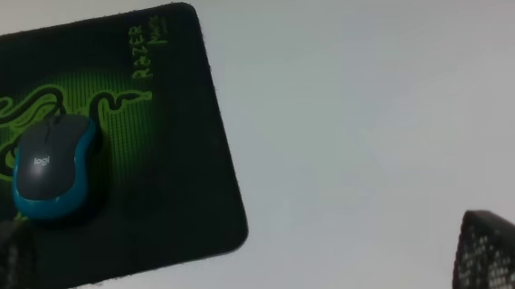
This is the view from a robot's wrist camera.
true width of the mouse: 5.2 cm
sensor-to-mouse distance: 40.2 cm
